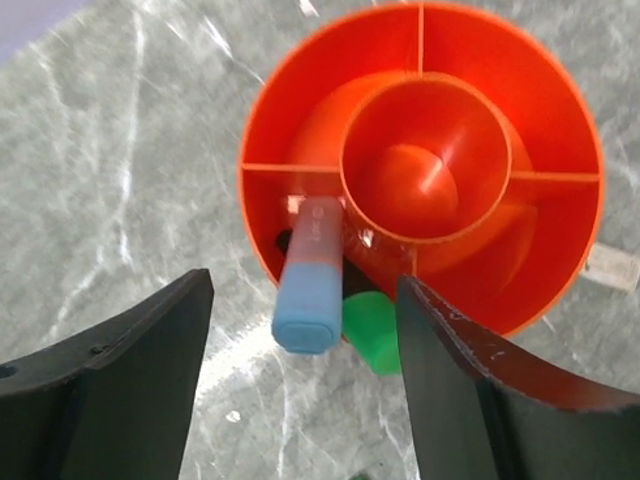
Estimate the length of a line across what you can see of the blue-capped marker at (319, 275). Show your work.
True size ≈ 2.2 cm
Opposite edges: (282, 275), (342, 275)
Size in the image = 342 - 282 = 60 px
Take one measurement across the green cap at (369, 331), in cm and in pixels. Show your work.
True size ≈ 3.1 cm
Opposite edges: (367, 292), (373, 372)
Size in the image = √((373 - 367)² + (372 - 292)²) = 80 px
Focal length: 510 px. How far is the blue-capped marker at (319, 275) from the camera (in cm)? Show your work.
Depth = focal length × true size / size in the image = 510 × 2.2 / 60 = 18.7 cm
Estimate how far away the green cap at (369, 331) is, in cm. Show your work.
Depth = focal length × true size / size in the image = 510 × 3.1 / 80 = 19.8 cm
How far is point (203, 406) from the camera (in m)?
0.298
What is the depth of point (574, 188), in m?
0.211
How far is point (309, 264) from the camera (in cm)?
19.0
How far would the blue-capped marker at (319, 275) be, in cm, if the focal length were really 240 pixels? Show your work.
Depth = focal length × true size / size in the image = 240 × 2.2 / 60 = 8.8 cm
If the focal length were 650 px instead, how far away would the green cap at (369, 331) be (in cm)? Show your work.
Depth = focal length × true size / size in the image = 650 × 3.1 / 80 = 25.2 cm
